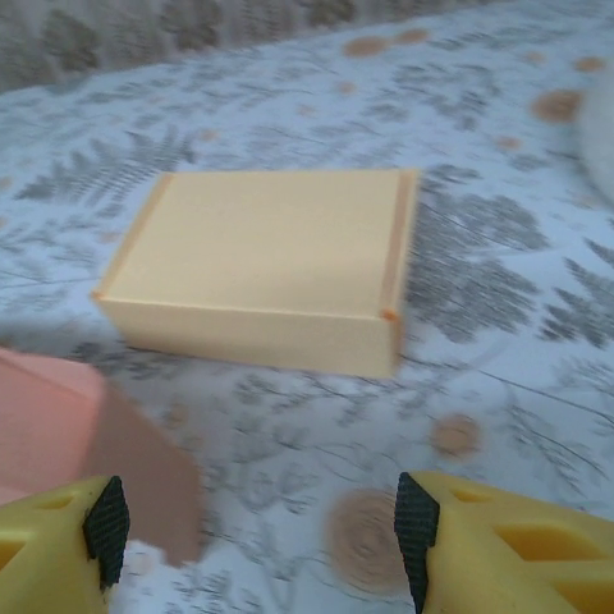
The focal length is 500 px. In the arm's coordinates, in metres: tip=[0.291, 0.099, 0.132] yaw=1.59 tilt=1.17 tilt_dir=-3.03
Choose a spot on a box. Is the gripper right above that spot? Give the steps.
Box: at (253, 267)
Going straight down, the gripper lands at: (336, 612)
Gap right in the picture ≈ -0.017 m
Gap up in the picture ≈ 0.137 m
Picture right, in the arm's axes = (cos(yaw), sin(yaw)) = (cos(1.59), sin(1.59)) = (-0.019, 1.000)
Picture up, in the arm's axes = (-sin(yaw), cos(yaw)) = (-1.000, -0.019)
Move = gap right * picture right + gap up * picture up = -0.017 * (-0.019, 1.000) + 0.137 * (-1.000, -0.019) = (-0.137, -0.020) m
New position = tip + move = (0.291, 0.099) + (-0.137, -0.020) = (0.154, 0.079) m
Length of the move = sqrt((-0.137)^2 + (-0.020)^2) = 0.138 m
Lined up (within 0.02 m)? 0.138 >= 0.02, so no
